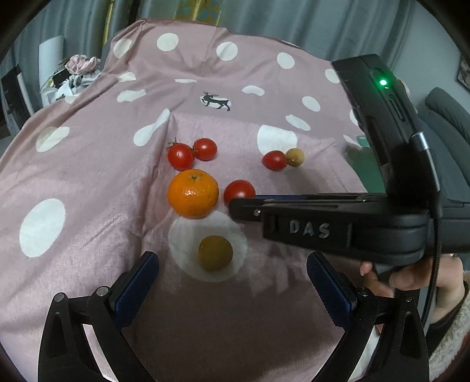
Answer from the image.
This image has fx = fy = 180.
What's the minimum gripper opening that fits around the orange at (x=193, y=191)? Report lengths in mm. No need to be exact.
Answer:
It's about 43 millimeters across.
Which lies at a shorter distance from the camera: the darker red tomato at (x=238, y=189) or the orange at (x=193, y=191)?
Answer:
Going with the orange.
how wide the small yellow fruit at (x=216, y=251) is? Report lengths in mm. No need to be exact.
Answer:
The small yellow fruit at (x=216, y=251): about 26 millimeters.
